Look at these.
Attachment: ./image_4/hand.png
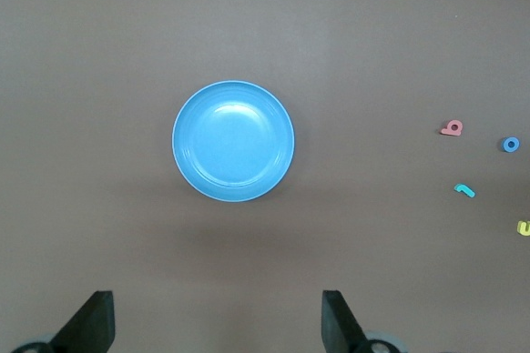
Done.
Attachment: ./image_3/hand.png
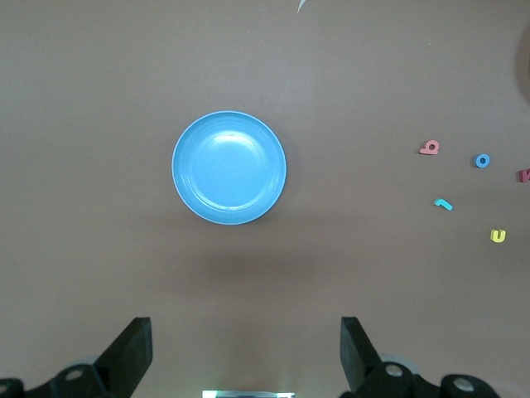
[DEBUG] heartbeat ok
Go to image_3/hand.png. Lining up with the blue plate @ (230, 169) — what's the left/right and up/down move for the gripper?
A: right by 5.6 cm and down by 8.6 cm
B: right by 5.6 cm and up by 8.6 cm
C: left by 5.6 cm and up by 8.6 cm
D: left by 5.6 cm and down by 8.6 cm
C
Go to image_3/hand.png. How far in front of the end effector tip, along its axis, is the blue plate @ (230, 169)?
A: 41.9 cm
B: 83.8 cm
A
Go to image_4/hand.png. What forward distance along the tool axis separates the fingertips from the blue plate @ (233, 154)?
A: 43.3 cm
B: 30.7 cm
A
